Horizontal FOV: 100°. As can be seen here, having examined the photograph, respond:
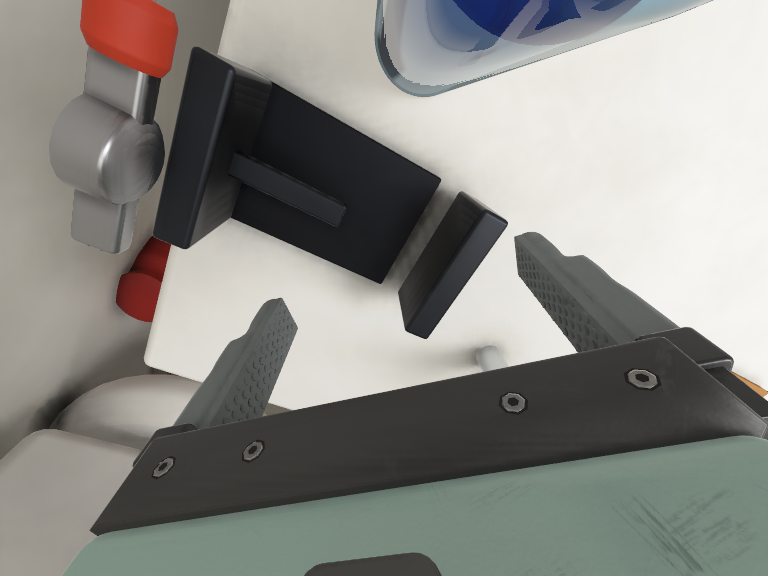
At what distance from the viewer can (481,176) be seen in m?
0.255

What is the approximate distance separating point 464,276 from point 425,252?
0.173ft

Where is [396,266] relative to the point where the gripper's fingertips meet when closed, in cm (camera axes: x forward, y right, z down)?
(13.5, 0.5, -1.8)

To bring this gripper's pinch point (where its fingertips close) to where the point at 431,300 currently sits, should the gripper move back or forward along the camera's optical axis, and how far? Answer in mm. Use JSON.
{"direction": "forward", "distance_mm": 66}

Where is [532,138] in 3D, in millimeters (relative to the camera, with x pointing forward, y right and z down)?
(244, 113, -114)

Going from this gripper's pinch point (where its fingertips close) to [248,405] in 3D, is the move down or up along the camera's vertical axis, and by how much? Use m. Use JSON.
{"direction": "down", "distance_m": 0.042}

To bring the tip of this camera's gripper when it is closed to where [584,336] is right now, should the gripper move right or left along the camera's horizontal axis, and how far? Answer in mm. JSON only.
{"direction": "right", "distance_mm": 52}

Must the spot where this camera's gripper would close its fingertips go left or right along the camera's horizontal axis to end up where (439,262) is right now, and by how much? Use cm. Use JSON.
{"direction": "right", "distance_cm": 3.2}

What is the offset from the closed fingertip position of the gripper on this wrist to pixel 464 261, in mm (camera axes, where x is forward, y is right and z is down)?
(54, 46, -16)

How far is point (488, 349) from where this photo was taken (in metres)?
0.330

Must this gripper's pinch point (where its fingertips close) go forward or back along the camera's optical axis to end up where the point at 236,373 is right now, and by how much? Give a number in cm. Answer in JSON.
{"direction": "back", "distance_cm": 4.1}

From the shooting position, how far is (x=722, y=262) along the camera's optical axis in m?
0.303

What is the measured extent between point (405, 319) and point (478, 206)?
9.3 cm

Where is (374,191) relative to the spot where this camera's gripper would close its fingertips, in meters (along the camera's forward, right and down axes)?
(0.089, -0.013, -0.072)

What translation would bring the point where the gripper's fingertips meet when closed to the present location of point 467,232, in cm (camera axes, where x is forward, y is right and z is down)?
(4.8, 4.6, -3.4)

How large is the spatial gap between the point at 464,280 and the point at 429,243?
55 mm

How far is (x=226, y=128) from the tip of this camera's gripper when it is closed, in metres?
0.119

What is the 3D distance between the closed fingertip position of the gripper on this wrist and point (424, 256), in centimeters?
10.7

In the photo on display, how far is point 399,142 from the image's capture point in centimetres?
24.0

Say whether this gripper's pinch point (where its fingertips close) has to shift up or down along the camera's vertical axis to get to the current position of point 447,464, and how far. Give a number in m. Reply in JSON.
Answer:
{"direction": "down", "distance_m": 0.029}
